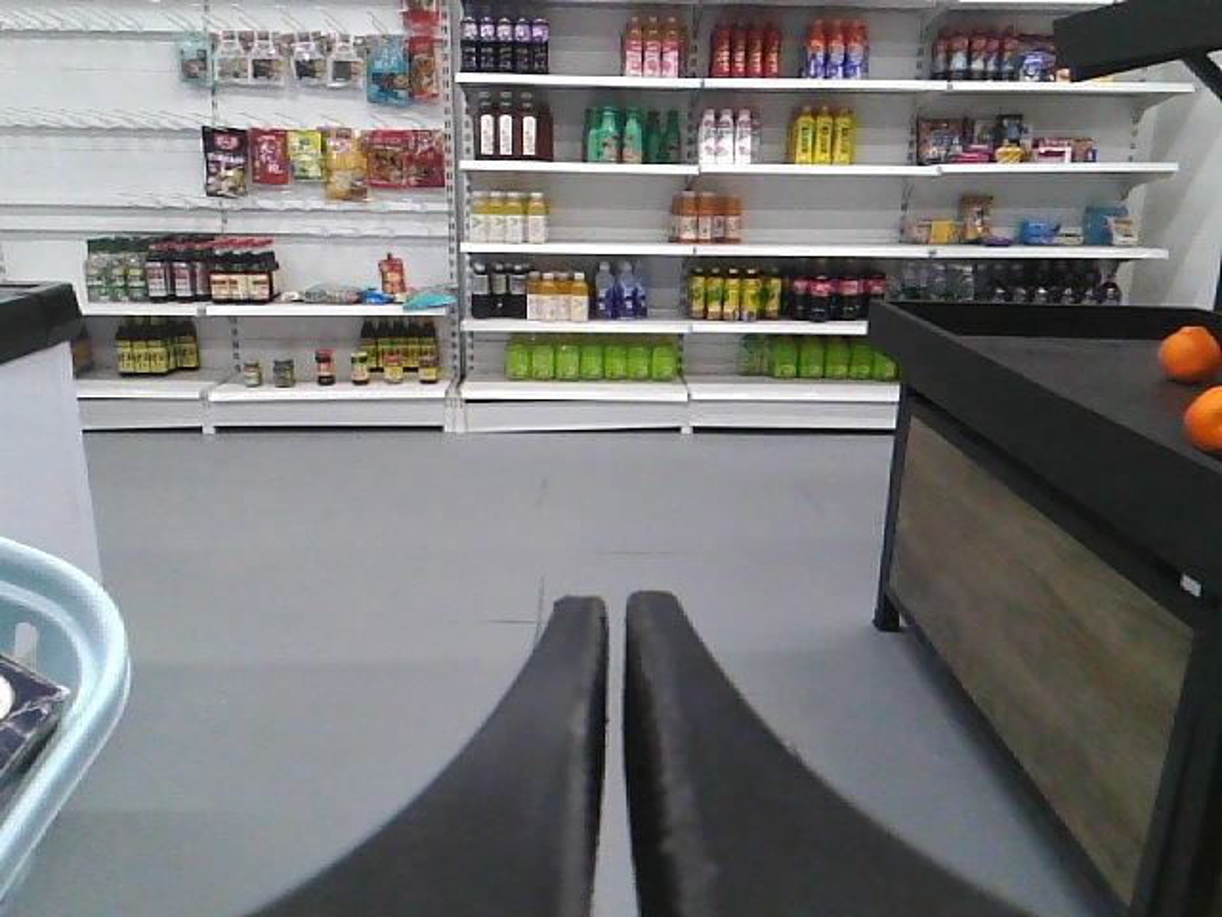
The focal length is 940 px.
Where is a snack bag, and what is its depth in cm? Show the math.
Pixel: (226, 144)
Opposite edges: (225, 128), (225, 197)
Apparent size = 197 - 128 = 69 px
Real size ≈ 25.7 cm
Depth = focal length × real size / apparent size = 940 × 25.7 / 69 = 350.1 cm
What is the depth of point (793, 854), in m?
0.065
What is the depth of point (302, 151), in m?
3.700
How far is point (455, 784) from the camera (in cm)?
7.7
